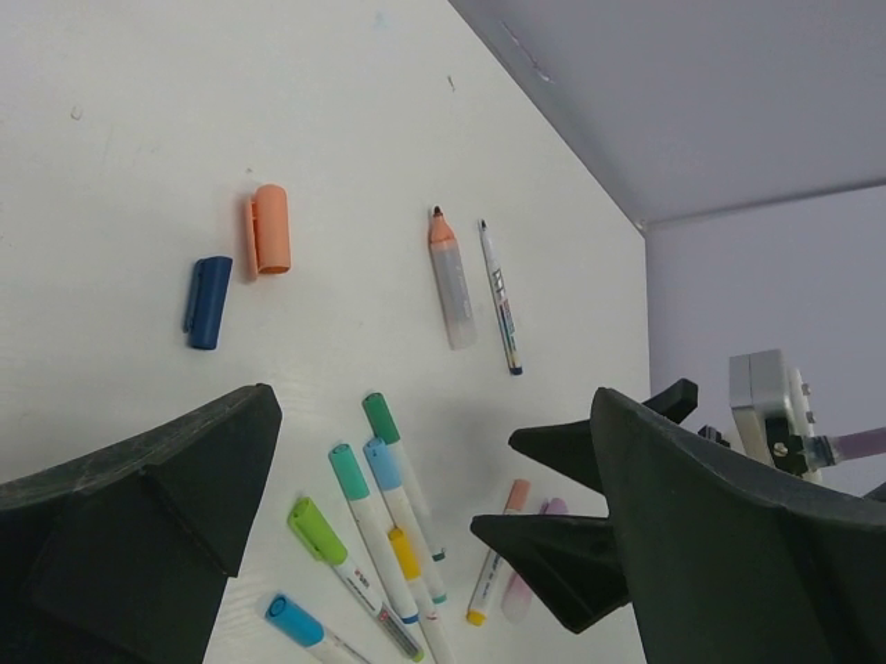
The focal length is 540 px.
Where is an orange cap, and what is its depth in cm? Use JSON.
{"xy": [266, 208], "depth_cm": 25.0}
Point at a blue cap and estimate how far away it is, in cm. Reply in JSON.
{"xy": [380, 457], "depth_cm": 31.5}
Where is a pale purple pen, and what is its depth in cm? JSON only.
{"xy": [518, 602], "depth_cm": 43.7}
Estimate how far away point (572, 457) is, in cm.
35.2
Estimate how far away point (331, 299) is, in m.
0.303
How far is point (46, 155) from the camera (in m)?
0.193
